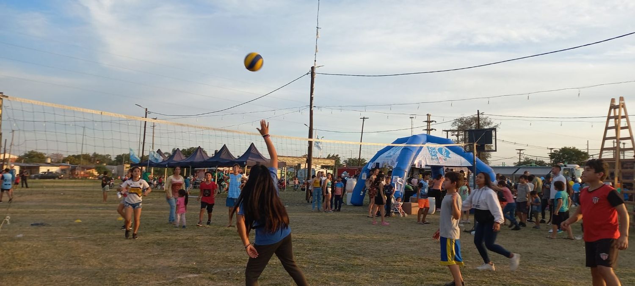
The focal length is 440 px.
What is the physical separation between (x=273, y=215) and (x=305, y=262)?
11.8 ft

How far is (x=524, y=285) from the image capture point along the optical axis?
600 centimetres

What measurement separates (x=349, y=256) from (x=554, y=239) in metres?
5.94

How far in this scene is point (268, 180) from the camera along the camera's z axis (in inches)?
159

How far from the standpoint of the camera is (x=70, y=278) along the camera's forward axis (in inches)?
238

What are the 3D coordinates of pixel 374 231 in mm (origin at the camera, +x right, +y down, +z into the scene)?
(1502, 2312, 11633)

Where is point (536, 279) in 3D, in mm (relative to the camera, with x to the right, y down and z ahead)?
(3141, 1960, 6355)

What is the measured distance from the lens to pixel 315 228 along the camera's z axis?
470 inches

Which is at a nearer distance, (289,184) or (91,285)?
(91,285)

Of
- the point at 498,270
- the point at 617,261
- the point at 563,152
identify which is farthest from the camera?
the point at 563,152

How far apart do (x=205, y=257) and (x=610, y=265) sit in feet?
19.3

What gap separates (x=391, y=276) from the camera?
635 cm

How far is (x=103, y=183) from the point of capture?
20.2 meters

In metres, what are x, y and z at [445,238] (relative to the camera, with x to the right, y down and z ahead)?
(1.63, 1.22, 5.66)

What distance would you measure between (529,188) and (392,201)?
15.5 feet

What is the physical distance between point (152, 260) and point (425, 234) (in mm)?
6627

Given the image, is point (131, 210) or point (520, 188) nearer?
point (131, 210)

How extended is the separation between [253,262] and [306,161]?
25962 millimetres

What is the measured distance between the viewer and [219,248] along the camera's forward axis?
8.59 metres

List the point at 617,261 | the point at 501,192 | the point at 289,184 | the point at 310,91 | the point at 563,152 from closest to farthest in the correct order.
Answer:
the point at 617,261, the point at 501,192, the point at 310,91, the point at 289,184, the point at 563,152

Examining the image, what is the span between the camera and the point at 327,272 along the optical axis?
6.61 meters

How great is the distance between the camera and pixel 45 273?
6258mm
